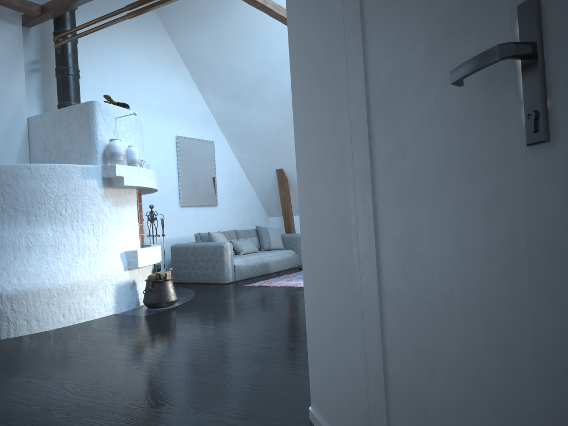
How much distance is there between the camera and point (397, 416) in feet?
4.26

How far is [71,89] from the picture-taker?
610cm

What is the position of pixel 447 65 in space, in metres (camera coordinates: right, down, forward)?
(0.32, -0.29, 0.97)

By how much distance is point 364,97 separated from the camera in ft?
4.51

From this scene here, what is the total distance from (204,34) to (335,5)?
6966 mm

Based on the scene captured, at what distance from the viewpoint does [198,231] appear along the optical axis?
8.64 metres

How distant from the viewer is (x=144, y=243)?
7582 millimetres

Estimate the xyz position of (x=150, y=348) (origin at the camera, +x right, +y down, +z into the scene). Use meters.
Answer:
(-1.00, 1.01, 3.66)

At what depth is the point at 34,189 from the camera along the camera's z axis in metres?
4.82

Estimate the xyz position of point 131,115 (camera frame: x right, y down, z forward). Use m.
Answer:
(-1.82, -1.17, 5.89)

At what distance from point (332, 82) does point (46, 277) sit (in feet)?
12.9

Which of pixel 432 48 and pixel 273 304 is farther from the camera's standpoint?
pixel 273 304

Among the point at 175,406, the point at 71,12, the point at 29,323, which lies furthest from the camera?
the point at 71,12

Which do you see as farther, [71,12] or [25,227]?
[71,12]

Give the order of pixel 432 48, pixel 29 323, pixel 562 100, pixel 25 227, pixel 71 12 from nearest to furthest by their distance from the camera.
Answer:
pixel 562 100, pixel 432 48, pixel 29 323, pixel 25 227, pixel 71 12

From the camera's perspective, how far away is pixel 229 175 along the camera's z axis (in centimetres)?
950

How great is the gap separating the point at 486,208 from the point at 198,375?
243 centimetres

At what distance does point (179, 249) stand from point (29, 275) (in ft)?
10.4

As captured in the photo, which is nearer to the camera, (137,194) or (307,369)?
(307,369)

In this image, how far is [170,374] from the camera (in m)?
2.99

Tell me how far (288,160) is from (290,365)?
6.53 metres

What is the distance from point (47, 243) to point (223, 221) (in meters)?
4.63

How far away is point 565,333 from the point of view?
698 mm
